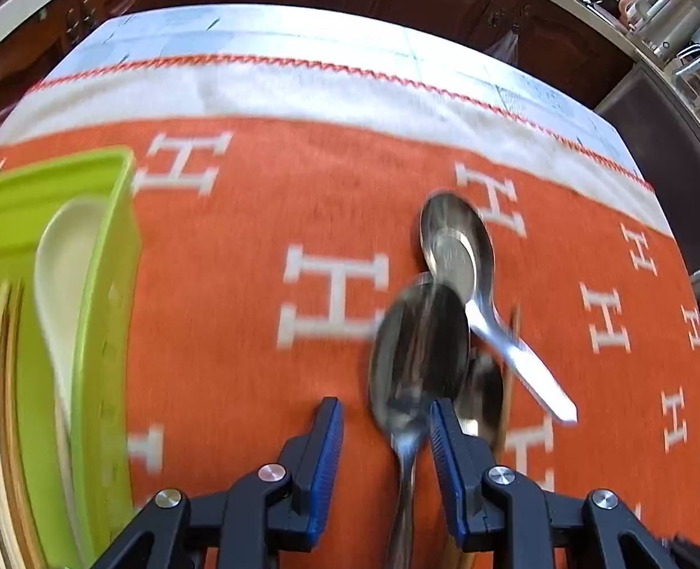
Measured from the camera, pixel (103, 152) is 3.8 inches away.
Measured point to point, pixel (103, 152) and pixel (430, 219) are 5.7 inches apart.
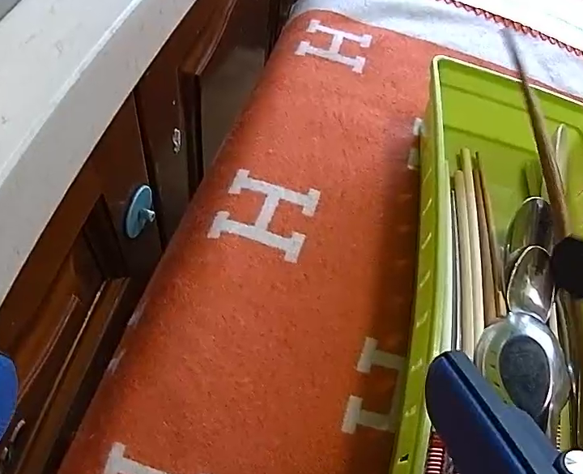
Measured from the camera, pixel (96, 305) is 12.1 inches away.
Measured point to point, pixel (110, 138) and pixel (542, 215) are 9.0 inches apart.
